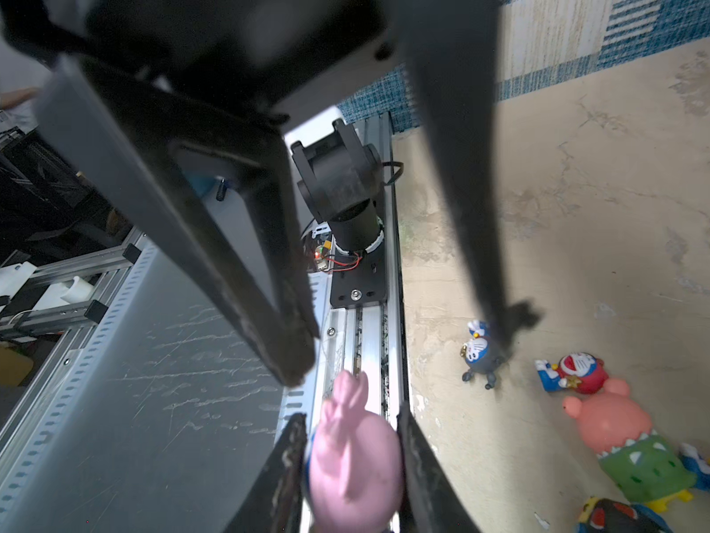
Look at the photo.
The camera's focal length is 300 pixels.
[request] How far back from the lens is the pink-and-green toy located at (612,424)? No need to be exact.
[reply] Looking through the camera, the pink-and-green toy located at (612,424) is about 20 centimeters away.
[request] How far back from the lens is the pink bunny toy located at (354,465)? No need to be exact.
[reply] Looking through the camera, the pink bunny toy located at (354,465) is about 7 centimeters away.
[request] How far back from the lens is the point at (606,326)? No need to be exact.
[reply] Looking through the camera, the point at (606,326) is about 26 centimeters away.
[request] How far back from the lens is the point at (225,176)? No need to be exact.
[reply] Looking through the camera, the point at (225,176) is about 9 centimeters away.
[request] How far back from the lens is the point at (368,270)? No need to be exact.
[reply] Looking through the camera, the point at (368,270) is about 38 centimeters away.
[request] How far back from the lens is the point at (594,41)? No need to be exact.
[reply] Looking through the camera, the point at (594,41) is about 50 centimeters away.
